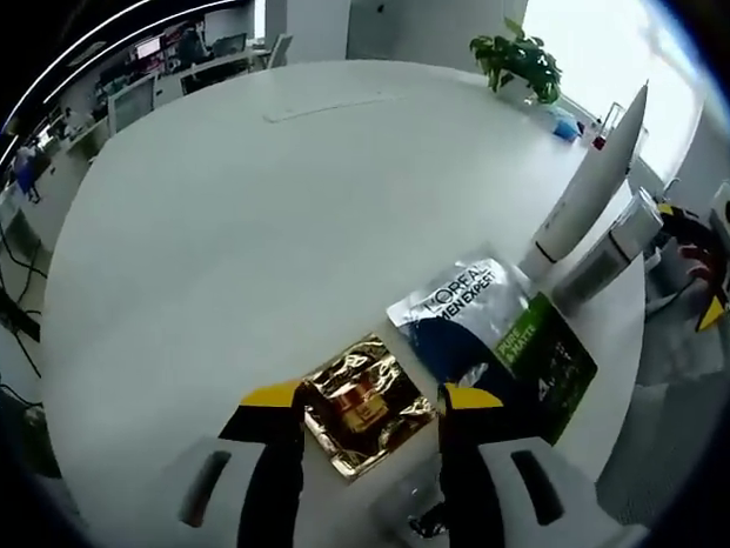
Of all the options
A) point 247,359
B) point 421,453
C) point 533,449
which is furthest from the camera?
point 247,359

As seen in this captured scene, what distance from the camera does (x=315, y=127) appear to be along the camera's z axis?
0.963 feet

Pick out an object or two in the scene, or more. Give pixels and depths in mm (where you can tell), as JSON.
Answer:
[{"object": "tall tube", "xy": [590, 175]}, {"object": "white round table", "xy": [243, 228], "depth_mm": 184}, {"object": "potted plant", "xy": [522, 64]}, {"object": "crinkled gold foil sachet", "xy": [363, 407], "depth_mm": 122}]

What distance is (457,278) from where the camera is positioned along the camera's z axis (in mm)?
171

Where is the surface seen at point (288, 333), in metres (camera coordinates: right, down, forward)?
(-0.046, 0.036, 0.142)

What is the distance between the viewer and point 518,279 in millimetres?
174

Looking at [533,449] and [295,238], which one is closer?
[533,449]

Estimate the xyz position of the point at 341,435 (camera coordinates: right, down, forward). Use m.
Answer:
(-0.013, 0.086, 0.112)

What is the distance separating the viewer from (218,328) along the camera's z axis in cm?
13.8

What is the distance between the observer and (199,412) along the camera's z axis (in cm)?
10.7

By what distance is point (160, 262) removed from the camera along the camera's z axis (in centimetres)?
15.9

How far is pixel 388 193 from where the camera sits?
0.221m

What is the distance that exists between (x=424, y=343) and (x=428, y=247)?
0.079 meters

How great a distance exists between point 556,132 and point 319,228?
85.5cm

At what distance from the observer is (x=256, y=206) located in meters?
0.199

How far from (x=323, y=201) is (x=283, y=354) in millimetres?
131

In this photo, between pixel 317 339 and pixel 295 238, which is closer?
pixel 317 339

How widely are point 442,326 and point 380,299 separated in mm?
44
